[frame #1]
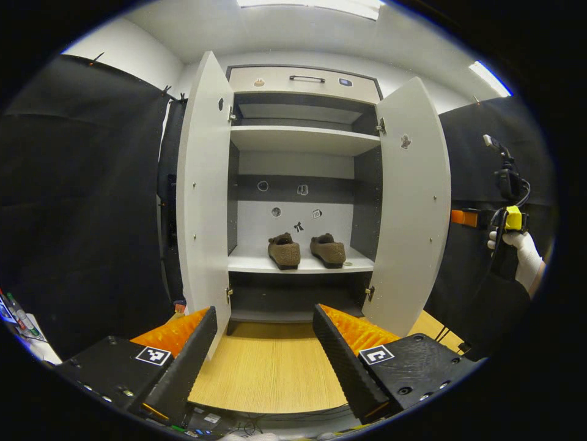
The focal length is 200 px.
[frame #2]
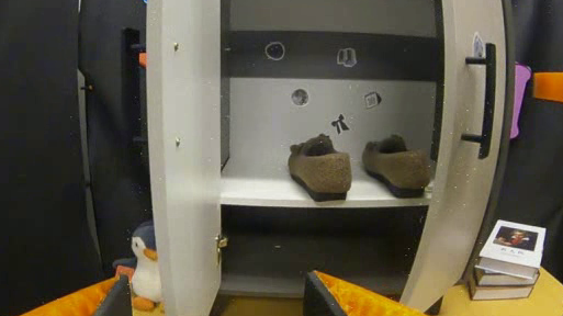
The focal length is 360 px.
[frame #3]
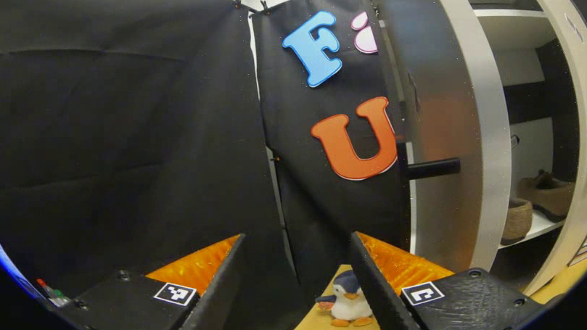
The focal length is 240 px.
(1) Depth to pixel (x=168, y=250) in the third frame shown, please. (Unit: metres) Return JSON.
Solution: {"value_m": 0.581}
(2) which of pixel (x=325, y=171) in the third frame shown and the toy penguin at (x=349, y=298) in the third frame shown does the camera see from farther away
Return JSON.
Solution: {"value": "pixel (x=325, y=171) in the third frame shown"}
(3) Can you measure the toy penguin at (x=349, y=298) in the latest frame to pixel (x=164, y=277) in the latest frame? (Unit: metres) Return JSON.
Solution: {"value_m": 0.589}
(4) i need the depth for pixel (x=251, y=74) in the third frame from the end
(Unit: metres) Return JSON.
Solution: {"value_m": 0.473}
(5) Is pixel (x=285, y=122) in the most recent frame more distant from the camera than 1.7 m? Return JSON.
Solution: {"value": false}
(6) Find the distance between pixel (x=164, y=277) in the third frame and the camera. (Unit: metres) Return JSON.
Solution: {"value_m": 0.088}
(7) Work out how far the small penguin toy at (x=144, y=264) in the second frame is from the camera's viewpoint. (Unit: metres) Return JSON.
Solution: {"value_m": 0.683}
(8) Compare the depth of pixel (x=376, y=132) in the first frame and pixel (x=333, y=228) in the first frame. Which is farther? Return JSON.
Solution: {"value": "pixel (x=333, y=228) in the first frame"}
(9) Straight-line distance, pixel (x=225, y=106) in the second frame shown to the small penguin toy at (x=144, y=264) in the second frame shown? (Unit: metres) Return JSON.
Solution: {"value_m": 0.422}
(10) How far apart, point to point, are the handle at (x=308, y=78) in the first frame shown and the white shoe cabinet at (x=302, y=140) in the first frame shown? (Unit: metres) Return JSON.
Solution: {"value_m": 0.261}
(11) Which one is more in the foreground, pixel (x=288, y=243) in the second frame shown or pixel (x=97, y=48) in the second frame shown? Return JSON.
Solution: {"value": "pixel (x=288, y=243) in the second frame shown"}
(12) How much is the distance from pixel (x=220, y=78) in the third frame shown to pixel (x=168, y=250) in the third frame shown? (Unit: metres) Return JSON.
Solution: {"value_m": 0.705}
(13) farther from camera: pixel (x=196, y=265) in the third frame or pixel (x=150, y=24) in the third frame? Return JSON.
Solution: {"value": "pixel (x=150, y=24) in the third frame"}
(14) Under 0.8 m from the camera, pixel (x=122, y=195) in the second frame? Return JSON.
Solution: {"value": false}
